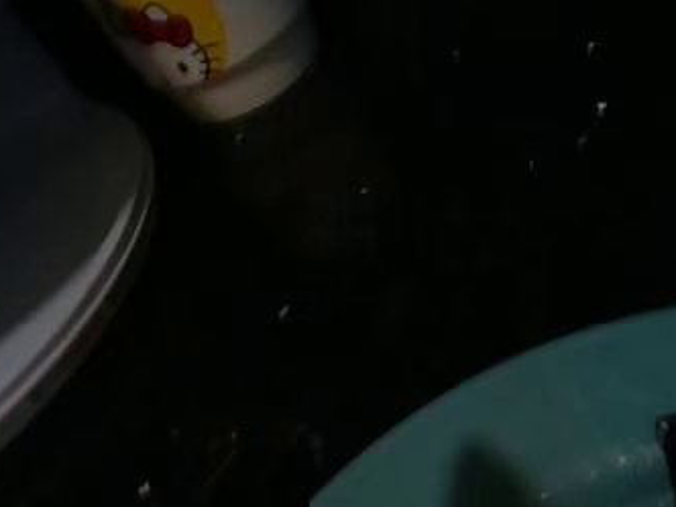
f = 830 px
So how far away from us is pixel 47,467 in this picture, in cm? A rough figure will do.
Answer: 24cm
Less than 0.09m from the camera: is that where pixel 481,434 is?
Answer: no
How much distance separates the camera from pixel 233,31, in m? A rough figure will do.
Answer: 0.32m
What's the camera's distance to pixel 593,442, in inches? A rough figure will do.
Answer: 6in
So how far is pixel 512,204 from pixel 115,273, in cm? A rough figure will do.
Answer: 13cm
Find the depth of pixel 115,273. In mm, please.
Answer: 279mm
